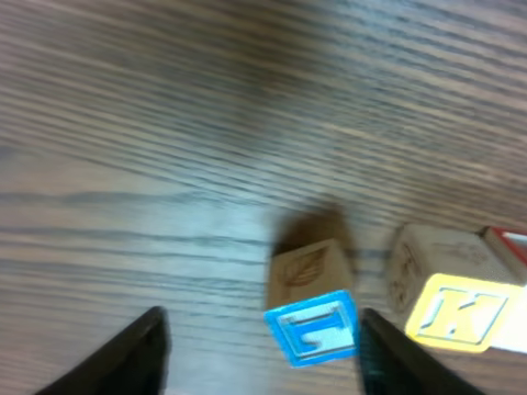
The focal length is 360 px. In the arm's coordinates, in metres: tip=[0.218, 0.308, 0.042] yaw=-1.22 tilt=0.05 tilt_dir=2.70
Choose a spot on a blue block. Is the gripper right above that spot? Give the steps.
Blue block: pixel (313, 324)
Spot straight below the gripper: (265, 229)
Offset right in the picture ≈ 0.017 m
Offset up in the picture ≈ -0.017 m
Picture right, in the arm's axes = (cos(yaw), sin(yaw)) = (cos(-1.22), sin(-1.22)) = (0.344, -0.939)
Picture up, in the arm's axes = (-sin(yaw), cos(yaw)) = (0.939, 0.344)
Move = offset right × picture right + offset up × picture up = 0.017 × (0.344, -0.939) + (-0.017) × (0.939, 0.344) = (-0.010, -0.022) m
New position = tip + move = (0.218, 0.308) + (-0.010, -0.022) = (0.208, 0.286) m
Length of the move = √((-0.010)² + (-0.022)²) = 0.024 m
Lined up (within 0.02 m)? 0.024 ≥ 0.02, so no
